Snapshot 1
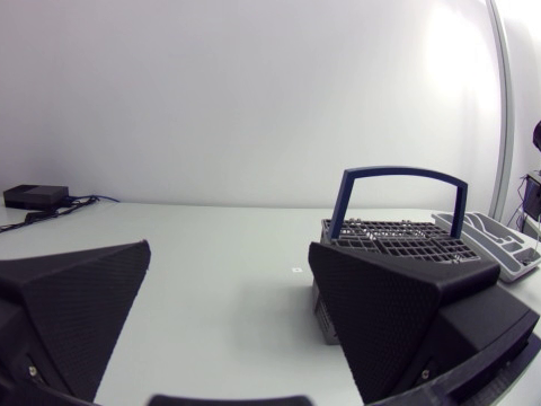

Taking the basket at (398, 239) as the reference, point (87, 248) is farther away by 11.1 cm.
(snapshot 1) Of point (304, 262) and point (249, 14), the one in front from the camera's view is point (304, 262).
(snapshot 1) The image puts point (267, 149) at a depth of 77.7 cm.
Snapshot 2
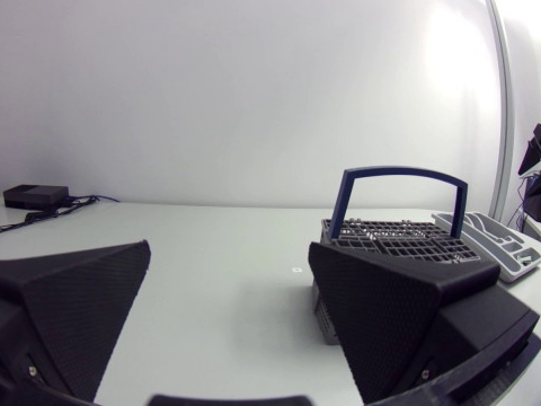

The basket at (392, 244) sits 30.6 cm from the camera.
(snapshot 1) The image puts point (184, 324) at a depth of 29.7 cm.
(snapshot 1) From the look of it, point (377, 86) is 77.1 cm from the camera.
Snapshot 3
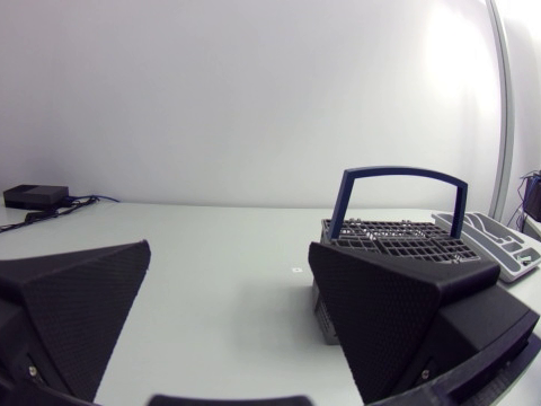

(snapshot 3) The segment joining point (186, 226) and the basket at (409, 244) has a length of 50.7 cm.
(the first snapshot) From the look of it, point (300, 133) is 77.8 cm from the camera.
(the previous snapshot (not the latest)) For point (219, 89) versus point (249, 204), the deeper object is point (249, 204).
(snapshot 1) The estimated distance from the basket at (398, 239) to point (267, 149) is 54.1 cm.
